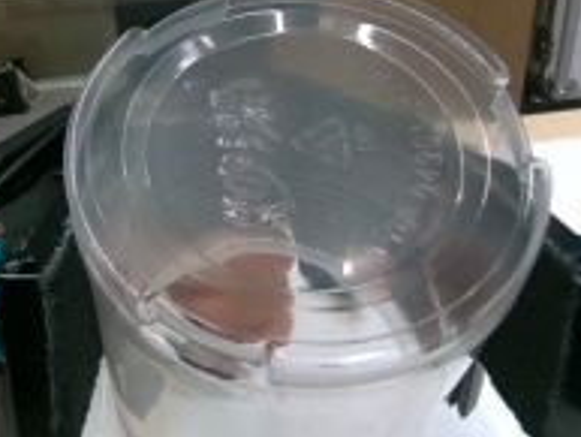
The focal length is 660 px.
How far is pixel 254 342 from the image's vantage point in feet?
0.251

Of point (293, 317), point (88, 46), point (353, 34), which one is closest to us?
point (293, 317)

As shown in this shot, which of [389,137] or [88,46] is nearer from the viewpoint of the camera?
[389,137]

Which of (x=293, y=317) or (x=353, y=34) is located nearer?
(x=293, y=317)

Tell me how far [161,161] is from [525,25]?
6.517ft

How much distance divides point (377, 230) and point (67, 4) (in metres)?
2.338

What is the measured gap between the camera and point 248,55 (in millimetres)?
96

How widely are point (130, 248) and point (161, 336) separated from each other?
0.012m

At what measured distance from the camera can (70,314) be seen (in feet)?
0.278

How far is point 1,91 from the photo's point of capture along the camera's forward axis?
7.101 ft

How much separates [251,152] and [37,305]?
0.112 feet

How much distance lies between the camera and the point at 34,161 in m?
0.162

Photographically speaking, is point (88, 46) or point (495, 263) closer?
point (495, 263)

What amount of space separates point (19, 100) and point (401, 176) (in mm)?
2349

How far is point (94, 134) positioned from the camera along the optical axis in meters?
0.085

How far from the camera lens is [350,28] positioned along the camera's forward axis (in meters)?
0.100

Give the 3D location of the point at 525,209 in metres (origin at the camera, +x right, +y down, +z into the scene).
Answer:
(0.029, -0.001, 0.086)

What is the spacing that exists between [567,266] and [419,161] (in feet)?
0.072

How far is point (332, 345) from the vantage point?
77 mm

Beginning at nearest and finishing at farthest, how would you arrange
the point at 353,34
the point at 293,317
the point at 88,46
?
the point at 293,317, the point at 353,34, the point at 88,46

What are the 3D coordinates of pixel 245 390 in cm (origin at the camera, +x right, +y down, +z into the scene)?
(-0.5, 1.9, 7.6)

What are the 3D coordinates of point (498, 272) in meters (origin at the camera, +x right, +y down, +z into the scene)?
(0.024, 0.006, 0.082)

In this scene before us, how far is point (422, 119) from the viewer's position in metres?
0.094
